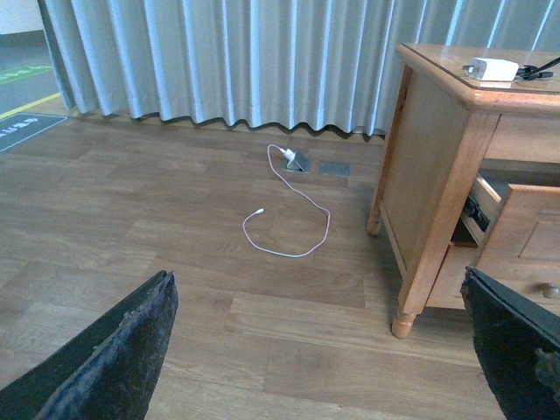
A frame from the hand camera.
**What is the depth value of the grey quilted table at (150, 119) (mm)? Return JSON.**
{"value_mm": null}

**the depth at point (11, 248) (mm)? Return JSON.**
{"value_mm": 930}

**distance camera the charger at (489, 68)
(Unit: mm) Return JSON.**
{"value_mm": 446}

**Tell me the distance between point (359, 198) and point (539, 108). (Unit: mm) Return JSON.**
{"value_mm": 807}

